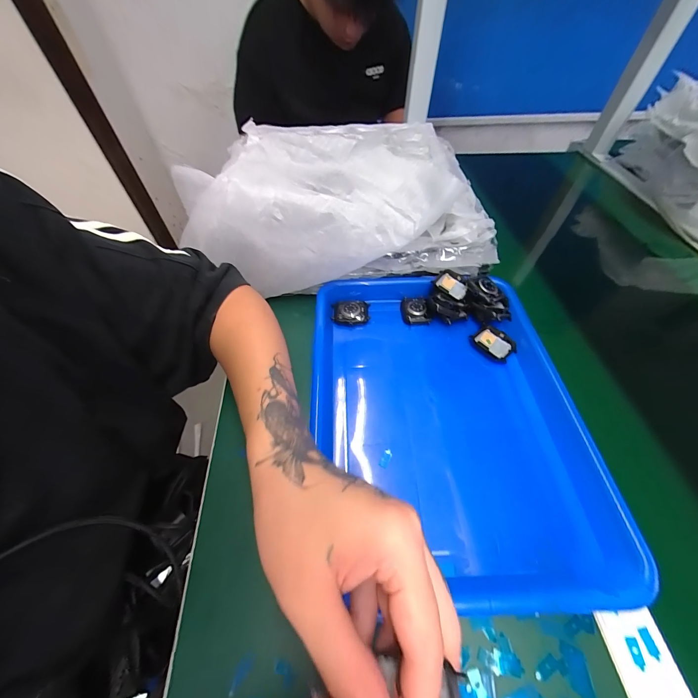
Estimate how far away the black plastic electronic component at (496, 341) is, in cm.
34.9
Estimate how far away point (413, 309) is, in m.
0.37
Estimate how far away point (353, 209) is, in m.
0.30
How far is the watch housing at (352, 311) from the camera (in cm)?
37.9
